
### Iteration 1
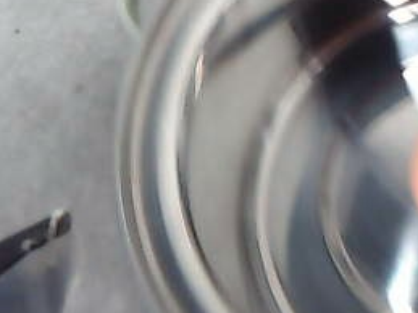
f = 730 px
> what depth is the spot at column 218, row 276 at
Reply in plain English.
24.8 centimetres or so.
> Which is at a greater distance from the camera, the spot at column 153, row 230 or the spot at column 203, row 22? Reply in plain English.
It's the spot at column 203, row 22.
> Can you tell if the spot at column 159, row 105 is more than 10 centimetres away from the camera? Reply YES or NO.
YES

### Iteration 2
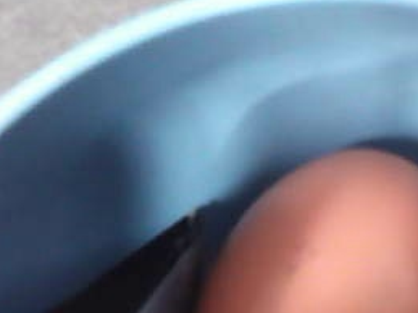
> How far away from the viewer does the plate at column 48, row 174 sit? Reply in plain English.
The camera is 11.3 centimetres from the plate at column 48, row 174.
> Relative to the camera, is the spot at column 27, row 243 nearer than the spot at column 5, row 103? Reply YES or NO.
NO
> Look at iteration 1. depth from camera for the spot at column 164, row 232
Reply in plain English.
I'd estimate 24.5 centimetres.

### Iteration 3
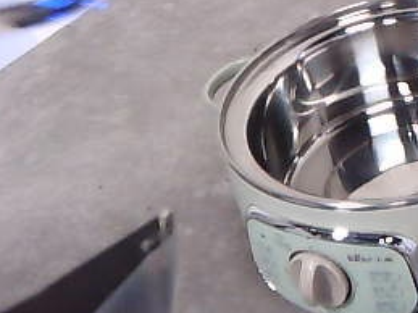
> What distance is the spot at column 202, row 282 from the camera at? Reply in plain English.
Close to 57.7 centimetres.
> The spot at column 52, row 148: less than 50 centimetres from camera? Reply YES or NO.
NO
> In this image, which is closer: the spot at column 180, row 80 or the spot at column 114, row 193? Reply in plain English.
The spot at column 114, row 193 is closer.

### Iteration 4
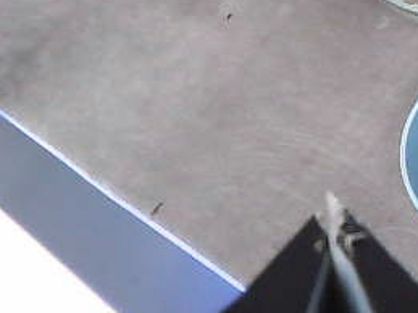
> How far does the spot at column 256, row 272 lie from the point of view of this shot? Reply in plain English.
That's 43.3 centimetres.

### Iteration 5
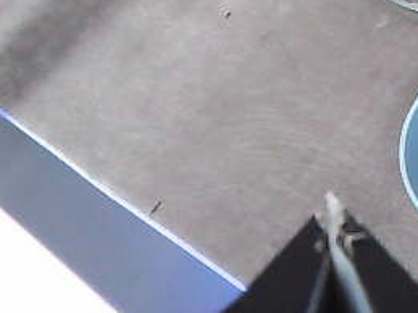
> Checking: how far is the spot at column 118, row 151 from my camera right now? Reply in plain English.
About 52.5 centimetres from the camera.
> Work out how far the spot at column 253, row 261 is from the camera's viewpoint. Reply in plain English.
About 43.6 centimetres.
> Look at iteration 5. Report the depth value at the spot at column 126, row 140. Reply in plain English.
52.6 centimetres from the camera.

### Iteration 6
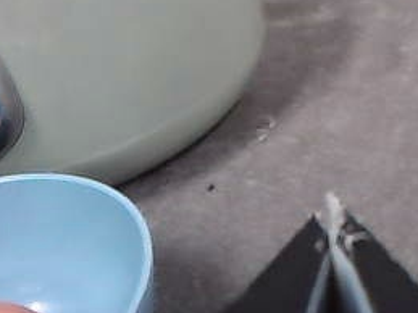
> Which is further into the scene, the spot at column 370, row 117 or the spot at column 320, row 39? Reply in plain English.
The spot at column 320, row 39.
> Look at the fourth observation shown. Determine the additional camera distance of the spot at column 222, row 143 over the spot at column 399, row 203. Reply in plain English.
The gap is 7.7 centimetres.
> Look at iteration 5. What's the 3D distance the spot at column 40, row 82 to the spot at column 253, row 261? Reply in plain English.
approx 25.1 centimetres
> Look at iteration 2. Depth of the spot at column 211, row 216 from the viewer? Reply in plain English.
The spot at column 211, row 216 sits about 13.8 centimetres away.
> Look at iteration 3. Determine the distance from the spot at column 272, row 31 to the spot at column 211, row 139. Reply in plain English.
They're about 19.7 centimetres apart.
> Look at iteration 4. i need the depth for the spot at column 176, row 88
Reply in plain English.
Around 53.2 centimetres.
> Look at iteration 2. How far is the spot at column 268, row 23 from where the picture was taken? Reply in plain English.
It's 9.6 centimetres away.
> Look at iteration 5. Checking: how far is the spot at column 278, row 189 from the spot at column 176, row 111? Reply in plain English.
Close to 10.7 centimetres.
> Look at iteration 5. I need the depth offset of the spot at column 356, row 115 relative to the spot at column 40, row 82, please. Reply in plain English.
Close to -13.9 centimetres.
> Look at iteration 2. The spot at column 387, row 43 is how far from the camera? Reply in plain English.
The camera is 10.0 centimetres from the spot at column 387, row 43.
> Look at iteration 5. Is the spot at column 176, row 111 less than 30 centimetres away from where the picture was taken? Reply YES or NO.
NO
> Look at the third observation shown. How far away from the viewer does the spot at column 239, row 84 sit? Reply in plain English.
53.0 centimetres.
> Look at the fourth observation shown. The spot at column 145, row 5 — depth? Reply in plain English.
I'd estimate 59.0 centimetres.
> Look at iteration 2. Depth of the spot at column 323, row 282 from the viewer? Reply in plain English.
It's 10.3 centimetres away.
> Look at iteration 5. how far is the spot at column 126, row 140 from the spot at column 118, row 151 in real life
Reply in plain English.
About 0.9 centimetres, straight-line.
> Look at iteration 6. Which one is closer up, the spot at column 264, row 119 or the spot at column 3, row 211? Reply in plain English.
Closer: the spot at column 3, row 211
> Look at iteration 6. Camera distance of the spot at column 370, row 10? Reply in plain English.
Maybe 48.1 centimetres.
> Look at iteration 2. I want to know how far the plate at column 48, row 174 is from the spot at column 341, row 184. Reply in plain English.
Around 4.3 centimetres, point to point.
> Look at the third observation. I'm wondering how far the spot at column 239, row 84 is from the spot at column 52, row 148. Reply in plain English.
They're about 32.8 centimetres apart.
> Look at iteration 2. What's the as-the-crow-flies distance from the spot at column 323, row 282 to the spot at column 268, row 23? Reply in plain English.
Approximately 3.7 centimetres.
